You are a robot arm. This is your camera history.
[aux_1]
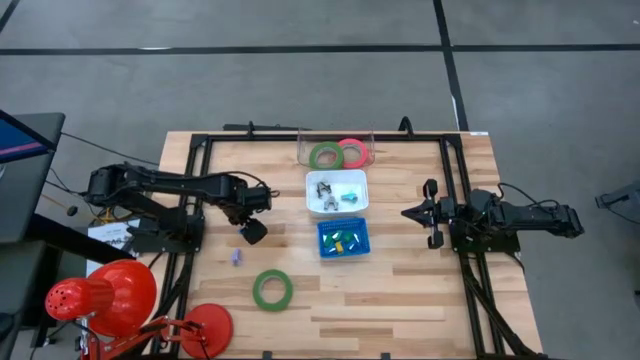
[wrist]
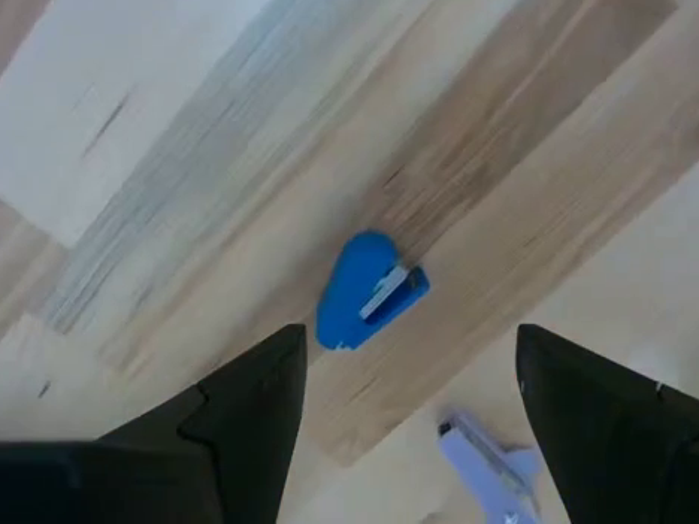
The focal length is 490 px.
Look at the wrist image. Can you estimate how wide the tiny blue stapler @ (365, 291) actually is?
about 2.5 cm
